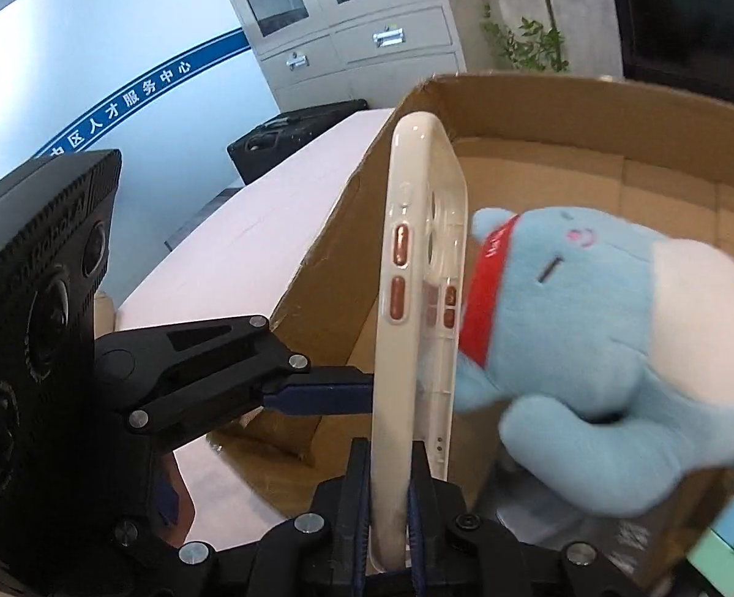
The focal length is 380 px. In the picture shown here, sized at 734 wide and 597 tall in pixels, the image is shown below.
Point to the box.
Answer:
(695, 125)

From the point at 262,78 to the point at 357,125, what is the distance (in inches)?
31.52

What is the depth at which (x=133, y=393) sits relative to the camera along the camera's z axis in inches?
4.03

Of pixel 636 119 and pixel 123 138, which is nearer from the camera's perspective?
pixel 636 119

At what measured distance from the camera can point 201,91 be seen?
3.734 feet

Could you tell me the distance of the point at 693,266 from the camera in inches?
4.26

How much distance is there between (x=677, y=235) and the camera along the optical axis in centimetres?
19.2

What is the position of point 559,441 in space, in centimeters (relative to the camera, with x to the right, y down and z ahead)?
(7.0, 5.0, 11.6)

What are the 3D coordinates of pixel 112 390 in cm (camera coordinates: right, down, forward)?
(-8.5, 2.7, 10.1)

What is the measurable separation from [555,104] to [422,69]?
84.9 cm

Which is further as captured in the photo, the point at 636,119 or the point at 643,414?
the point at 636,119

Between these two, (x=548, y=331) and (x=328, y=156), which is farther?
(x=328, y=156)

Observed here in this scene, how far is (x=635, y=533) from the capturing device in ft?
0.355

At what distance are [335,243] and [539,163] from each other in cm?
17.7

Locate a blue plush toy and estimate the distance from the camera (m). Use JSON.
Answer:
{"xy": [619, 345], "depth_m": 0.108}

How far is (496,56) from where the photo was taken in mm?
945

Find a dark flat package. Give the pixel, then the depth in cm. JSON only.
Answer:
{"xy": [619, 540], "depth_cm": 11.0}

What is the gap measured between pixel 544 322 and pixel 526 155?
0.685 ft

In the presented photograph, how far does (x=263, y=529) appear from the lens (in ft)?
0.746

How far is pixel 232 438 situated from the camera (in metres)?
0.202
